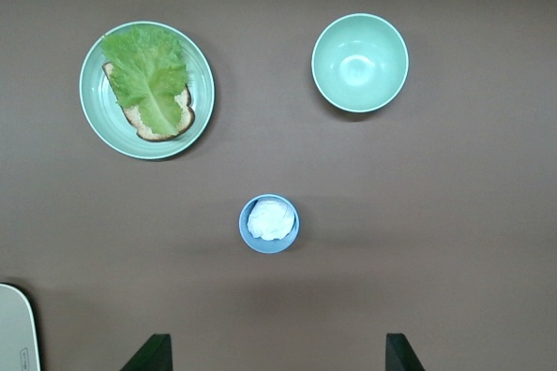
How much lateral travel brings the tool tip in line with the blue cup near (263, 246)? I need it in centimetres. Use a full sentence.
The arm's lateral step to align the jaws with the blue cup near (263, 246) is 5.0 centimetres to the left.

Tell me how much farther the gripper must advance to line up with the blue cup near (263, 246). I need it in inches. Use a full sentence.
Only counting the approach direction, the blue cup near (263, 246) is forward of the fingertip plane by 15.3 inches.

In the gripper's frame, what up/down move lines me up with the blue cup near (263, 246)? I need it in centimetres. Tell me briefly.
Go 3.6 centimetres down.

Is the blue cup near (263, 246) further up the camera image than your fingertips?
Yes.

